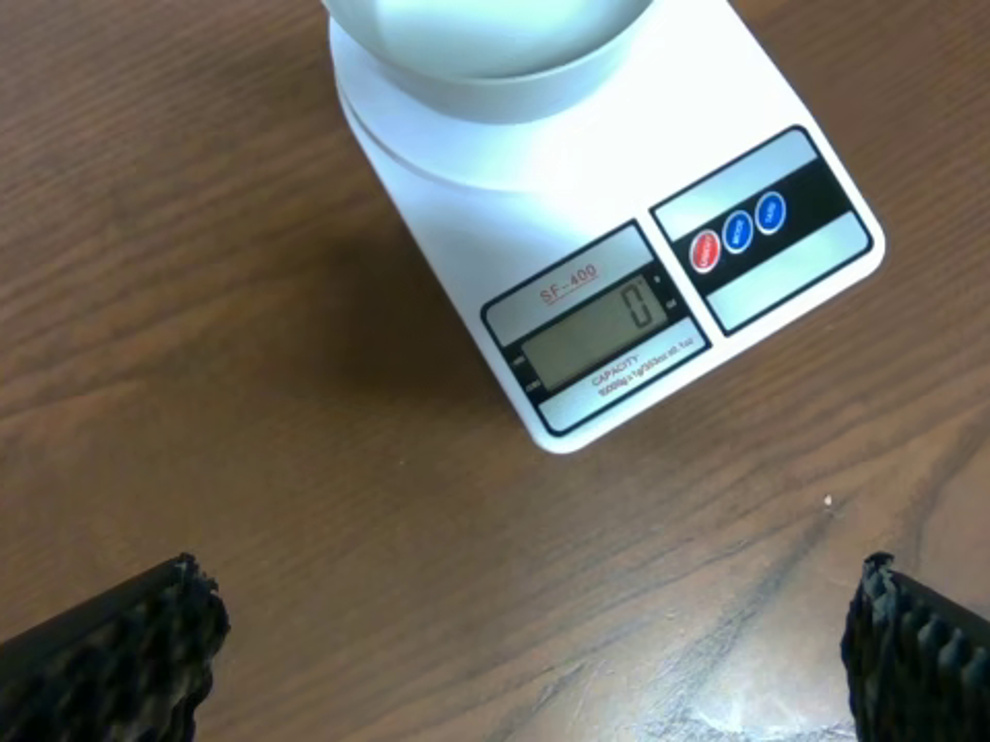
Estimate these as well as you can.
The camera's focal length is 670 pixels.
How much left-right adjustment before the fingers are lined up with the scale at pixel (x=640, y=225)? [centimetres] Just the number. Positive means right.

+3.8

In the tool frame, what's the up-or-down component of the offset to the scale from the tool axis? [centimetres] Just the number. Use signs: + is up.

+1.2

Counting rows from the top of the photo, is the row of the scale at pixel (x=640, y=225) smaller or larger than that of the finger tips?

smaller

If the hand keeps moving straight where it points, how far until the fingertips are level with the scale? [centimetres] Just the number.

17.4

